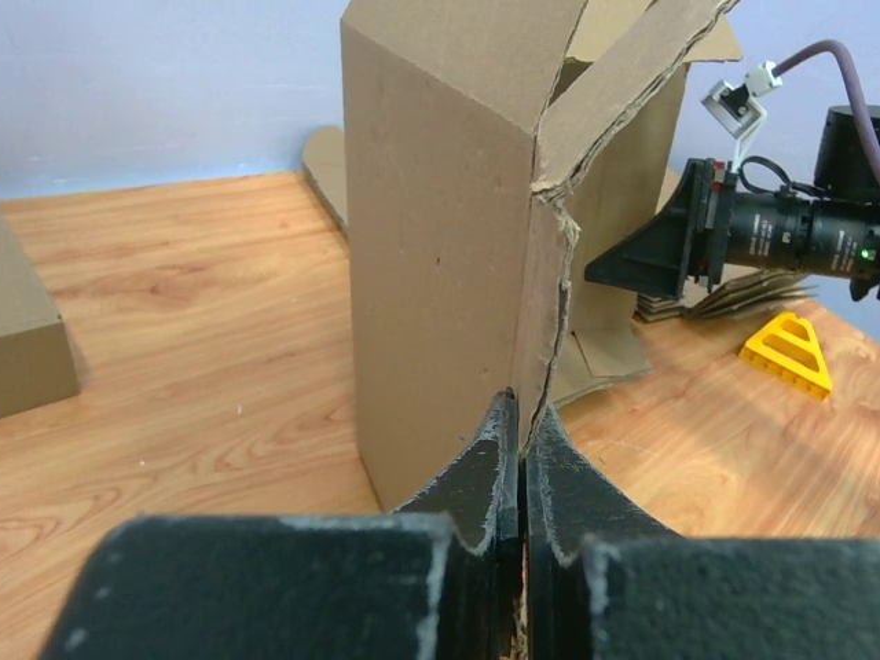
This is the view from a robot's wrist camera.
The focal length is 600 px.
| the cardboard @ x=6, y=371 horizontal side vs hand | left |
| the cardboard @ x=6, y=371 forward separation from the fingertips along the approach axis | 0.107 m |
